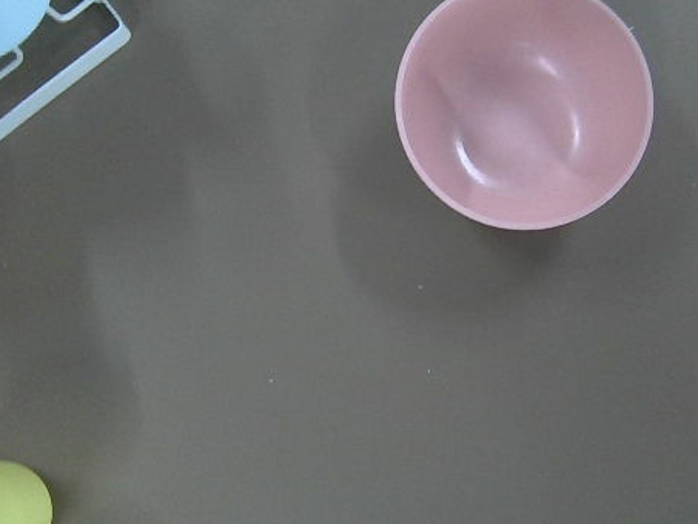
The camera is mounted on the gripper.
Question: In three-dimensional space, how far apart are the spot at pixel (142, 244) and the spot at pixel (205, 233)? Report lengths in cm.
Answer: 3.9 cm

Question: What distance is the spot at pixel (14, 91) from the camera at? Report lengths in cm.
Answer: 46.7 cm

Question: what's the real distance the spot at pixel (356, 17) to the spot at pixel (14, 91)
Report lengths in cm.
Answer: 21.8 cm

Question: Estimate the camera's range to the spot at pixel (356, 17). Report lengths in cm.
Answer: 47.0 cm

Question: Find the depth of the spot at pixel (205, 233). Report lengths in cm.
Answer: 44.7 cm

